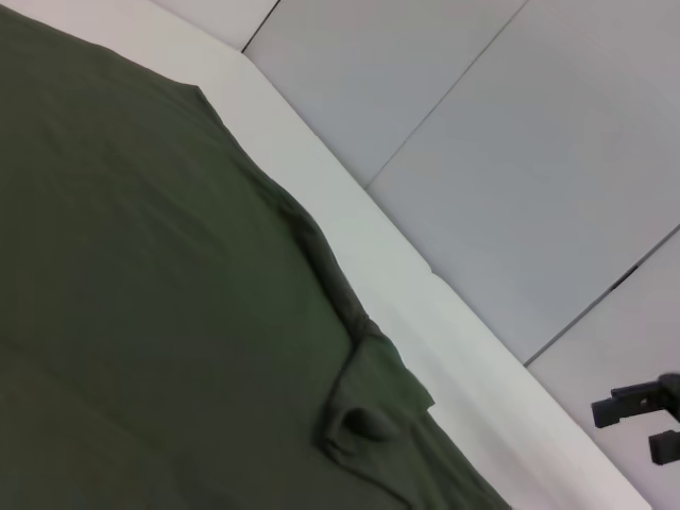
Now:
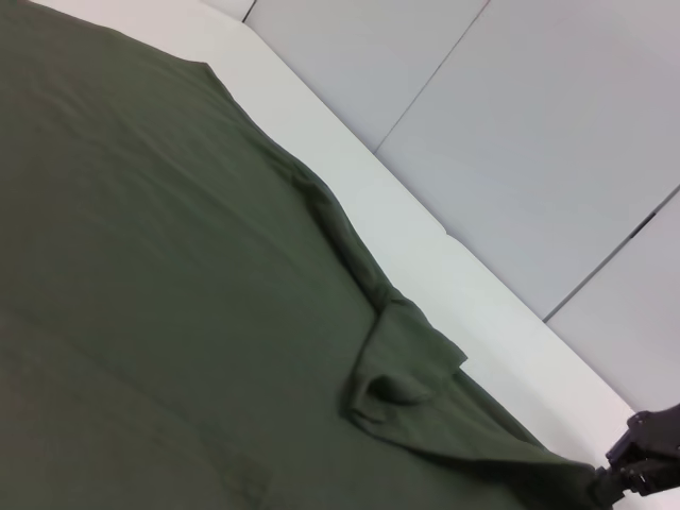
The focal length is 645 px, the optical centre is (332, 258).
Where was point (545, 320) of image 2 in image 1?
[526, 364]
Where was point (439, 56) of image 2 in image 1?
[432, 98]
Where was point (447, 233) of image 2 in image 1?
[433, 272]
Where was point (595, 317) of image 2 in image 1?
[575, 364]
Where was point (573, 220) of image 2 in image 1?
[556, 265]
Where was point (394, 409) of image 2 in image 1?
[365, 443]
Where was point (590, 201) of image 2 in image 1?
[574, 247]
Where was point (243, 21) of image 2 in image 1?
[242, 52]
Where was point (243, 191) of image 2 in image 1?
[228, 215]
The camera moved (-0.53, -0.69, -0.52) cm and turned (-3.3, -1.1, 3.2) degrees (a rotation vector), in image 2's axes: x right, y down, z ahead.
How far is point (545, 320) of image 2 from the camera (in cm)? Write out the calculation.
Match in image 1: (526, 364)
Lens distortion: small
Without the rotation = (526, 364) rotated by (3.3, 1.1, -3.2) degrees = (543, 315)
Shift in y = 315 - 320 = -5 px, too small to triangulate
Estimated depth ≈ 88.8 cm
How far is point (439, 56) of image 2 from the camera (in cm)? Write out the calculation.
Match in image 1: (432, 98)
Lens distortion: small
Without the rotation = (432, 98) rotated by (3.3, 1.1, -3.2) degrees = (436, 52)
Shift in y = 52 - 56 = -4 px, too small to triangulate
Estimated depth ≈ 98.1 cm
